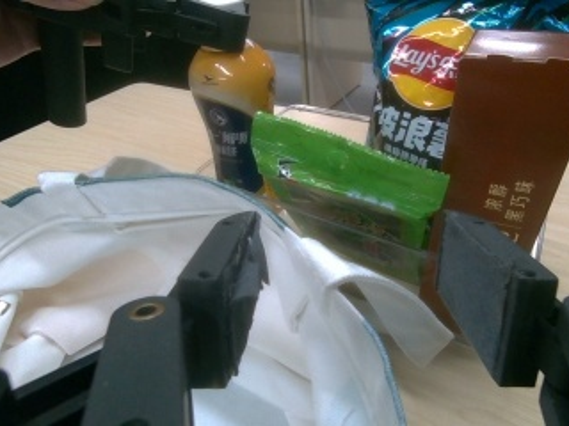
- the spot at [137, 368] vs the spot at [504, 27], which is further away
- The spot at [504, 27]
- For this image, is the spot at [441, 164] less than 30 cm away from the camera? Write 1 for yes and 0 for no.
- 1
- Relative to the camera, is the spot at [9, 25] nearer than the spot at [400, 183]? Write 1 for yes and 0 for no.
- 0
